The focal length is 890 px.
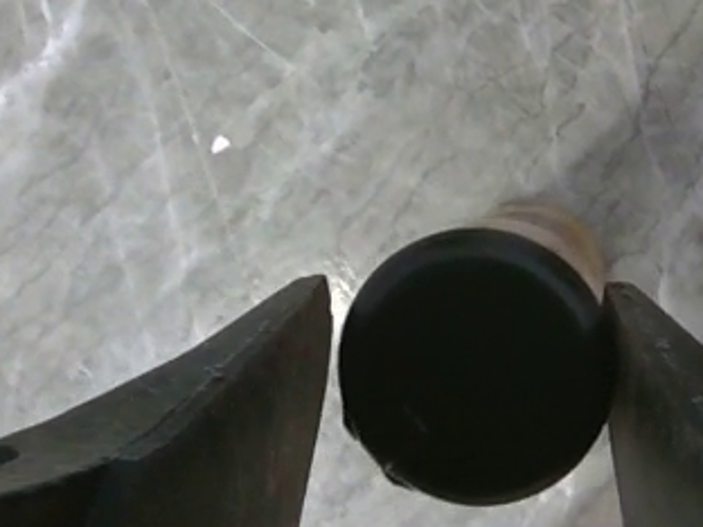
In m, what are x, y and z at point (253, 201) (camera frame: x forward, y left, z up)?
(0.244, 0.026, 0.017)

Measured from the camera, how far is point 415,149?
0.233m

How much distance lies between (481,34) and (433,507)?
0.125m

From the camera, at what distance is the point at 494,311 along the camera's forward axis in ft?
0.417

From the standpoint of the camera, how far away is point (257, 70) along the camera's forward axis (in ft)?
0.791

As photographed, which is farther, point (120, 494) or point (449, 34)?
point (449, 34)

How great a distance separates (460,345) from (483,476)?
0.019 meters

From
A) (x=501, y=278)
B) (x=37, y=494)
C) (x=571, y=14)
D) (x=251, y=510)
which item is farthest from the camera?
(x=571, y=14)

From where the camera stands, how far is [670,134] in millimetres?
217

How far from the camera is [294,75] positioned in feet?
0.783

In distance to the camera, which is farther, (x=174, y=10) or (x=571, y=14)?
(x=174, y=10)

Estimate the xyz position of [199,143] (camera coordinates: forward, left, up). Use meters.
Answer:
(0.246, 0.040, 0.033)

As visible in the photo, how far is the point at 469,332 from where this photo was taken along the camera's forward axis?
0.128 metres

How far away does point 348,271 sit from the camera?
240 mm

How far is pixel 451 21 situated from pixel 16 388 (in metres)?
0.157

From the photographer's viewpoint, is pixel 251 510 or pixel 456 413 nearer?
pixel 251 510

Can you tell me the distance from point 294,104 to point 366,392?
0.124m

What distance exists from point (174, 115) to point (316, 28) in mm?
46

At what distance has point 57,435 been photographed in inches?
3.52

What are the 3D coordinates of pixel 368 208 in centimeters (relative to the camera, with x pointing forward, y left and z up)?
(23.7, -0.5, 1.5)

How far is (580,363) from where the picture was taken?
12.4cm

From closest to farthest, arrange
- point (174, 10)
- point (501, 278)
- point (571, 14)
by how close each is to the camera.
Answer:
point (501, 278)
point (571, 14)
point (174, 10)

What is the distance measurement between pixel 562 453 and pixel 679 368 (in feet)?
0.105
